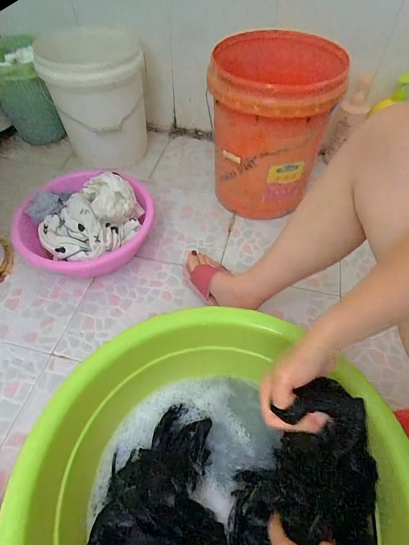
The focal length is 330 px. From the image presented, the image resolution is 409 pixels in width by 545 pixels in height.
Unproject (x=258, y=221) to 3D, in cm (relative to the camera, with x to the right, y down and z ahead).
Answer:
(14.9, -14.1, 91.6)

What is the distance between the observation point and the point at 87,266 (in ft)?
2.358

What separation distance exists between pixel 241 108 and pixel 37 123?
26.46 inches

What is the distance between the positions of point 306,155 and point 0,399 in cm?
82.3

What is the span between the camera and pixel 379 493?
42.9 centimetres

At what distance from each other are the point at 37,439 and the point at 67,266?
1.210 ft

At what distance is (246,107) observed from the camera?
2.080ft

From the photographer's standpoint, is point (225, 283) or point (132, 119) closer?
point (225, 283)

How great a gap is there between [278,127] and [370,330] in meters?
0.473

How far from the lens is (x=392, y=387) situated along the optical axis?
65.4 centimetres

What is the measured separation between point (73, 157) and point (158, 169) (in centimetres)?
26.4

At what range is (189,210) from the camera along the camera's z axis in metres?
0.916

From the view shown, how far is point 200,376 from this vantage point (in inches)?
23.27

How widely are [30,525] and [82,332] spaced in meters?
0.364

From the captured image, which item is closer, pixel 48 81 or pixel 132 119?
pixel 48 81

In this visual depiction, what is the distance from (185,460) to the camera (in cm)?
51.5

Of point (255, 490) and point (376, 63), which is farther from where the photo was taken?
point (376, 63)

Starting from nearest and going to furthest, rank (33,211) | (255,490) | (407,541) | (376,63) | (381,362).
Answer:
1. (407,541)
2. (255,490)
3. (381,362)
4. (33,211)
5. (376,63)

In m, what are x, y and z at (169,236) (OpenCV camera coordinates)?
(-0.093, -0.096, 0.870)

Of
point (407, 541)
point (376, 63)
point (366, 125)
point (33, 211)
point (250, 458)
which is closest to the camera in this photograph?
point (407, 541)

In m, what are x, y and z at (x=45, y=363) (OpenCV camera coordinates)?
(-0.324, 0.184, 0.670)

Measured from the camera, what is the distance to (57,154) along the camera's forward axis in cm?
105.0

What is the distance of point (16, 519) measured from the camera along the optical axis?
388mm
